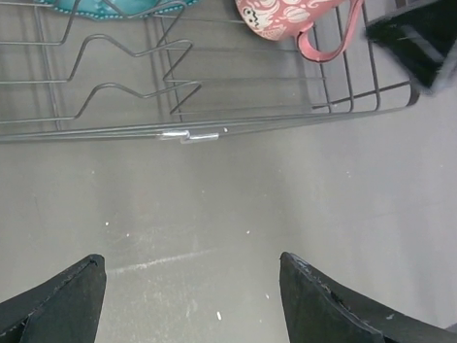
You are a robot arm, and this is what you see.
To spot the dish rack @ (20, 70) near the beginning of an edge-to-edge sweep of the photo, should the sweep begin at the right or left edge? left
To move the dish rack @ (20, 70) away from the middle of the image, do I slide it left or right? left
